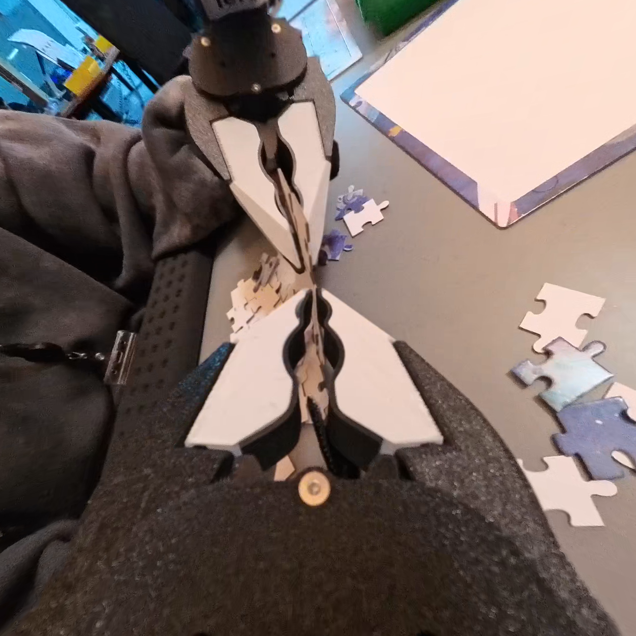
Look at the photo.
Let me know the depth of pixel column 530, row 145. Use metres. 0.197 metres
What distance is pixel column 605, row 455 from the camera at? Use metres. 0.122 metres
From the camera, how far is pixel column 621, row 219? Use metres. 0.154 metres
